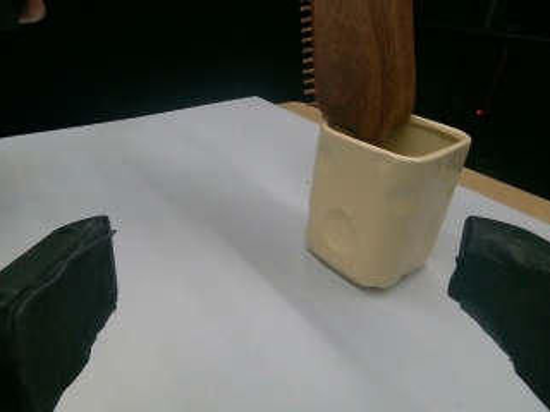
- Point to the brown wooden hairbrush, then give the depth in inches. (Use None if it's out of view.)
- (x=363, y=60), 9.5 inches
- Work out how far the cream square cup is from the camera's viewpoint. (Use None if it's out of view.)
- Approximately 9.3 inches.
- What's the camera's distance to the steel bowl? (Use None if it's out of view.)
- None
